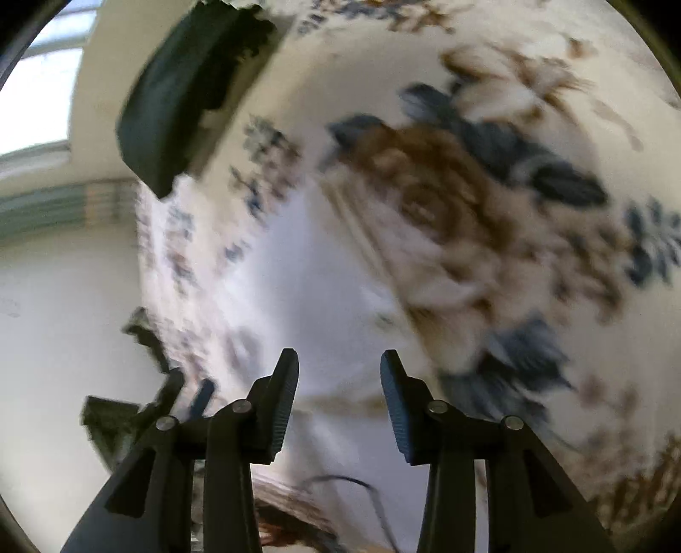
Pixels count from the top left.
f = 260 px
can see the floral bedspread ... true
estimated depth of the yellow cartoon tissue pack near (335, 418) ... not in the image
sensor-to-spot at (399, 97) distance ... 17.0 cm
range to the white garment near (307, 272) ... 26.4 cm
